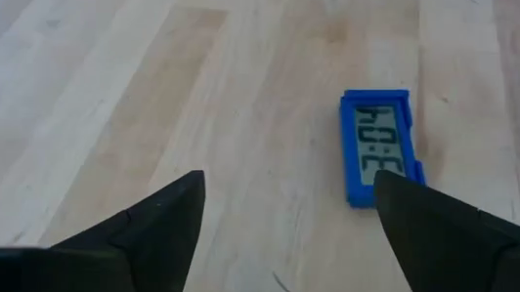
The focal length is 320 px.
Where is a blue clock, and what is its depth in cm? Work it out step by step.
Location: (379, 146)
Edges: (342, 149), (412, 144)
Size in pixels = sqrt((412 - 342)^2 + (149 - 144)^2) = 70 px
Real size ≈ 3.4 cm
Depth = focal length * real size / size in pixels = 320 * 3.4 / 70 = 15.5 cm
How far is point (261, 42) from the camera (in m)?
0.224
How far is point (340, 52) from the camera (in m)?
0.210
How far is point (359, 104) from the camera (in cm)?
17.2
